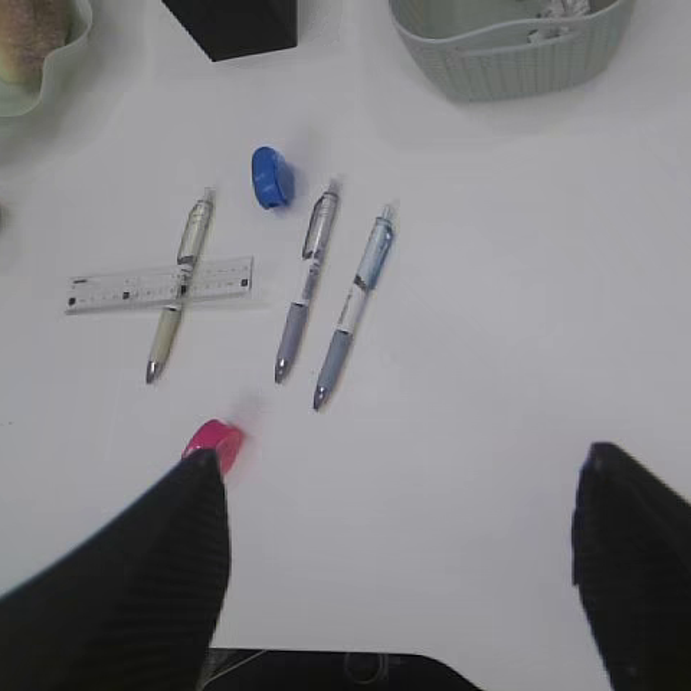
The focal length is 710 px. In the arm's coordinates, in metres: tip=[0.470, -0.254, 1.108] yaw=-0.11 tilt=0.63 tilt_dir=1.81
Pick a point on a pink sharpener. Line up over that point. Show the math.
Pink sharpener: at (215, 439)
Spot straight below the gripper: (516, 440)
Offset right in the image ≈ -0.190 m
Offset up in the image ≈ 0.002 m
Image right, in the arm's axes = (cos(yaw), sin(yaw)) = (cos(-0.11), sin(-0.11)) = (0.994, -0.110)
Image up, in the arm's axes = (-sin(yaw), cos(yaw)) = (0.110, 0.994)
Move = offset right * image right + offset up * image up = -0.190 * (0.994, -0.110) + 0.002 * (0.110, 0.994) = (-0.189, 0.023) m
Goal = tip + move = (0.470, -0.254) + (-0.189, 0.023) = (0.281, -0.231) m
Distance to move = sqrt((-0.189)^2 + 0.023^2) = 0.190 m
Lined up before moving (within 0.02 m)? 0.190 >= 0.02, so no
